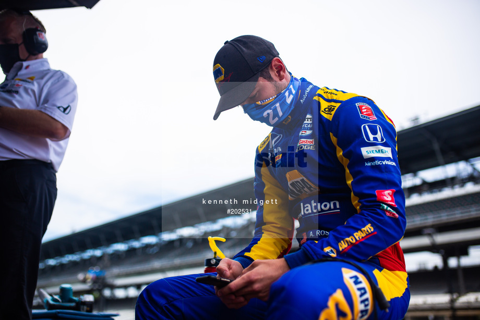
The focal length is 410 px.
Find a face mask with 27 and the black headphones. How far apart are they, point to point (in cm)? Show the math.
Face mask with 27: pixel (274, 106), depth: about 99.0 cm
Black headphones: pixel (33, 36), depth: about 135.5 cm
Difference across the image: about 81.3 cm
Depth difference = 135.5 - 99.0 = 36.5 cm
Distance = sqrt(difference across the image^2 + depth difference^2) = sqrt(81.3^2 + 36.5^2) = 89.1 cm
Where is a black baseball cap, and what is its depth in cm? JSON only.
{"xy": [240, 69], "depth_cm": 98.5}
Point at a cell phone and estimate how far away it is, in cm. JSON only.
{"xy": [213, 281], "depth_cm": 73.4}
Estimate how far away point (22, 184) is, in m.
1.160
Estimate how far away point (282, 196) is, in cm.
104.4
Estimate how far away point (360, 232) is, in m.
0.709
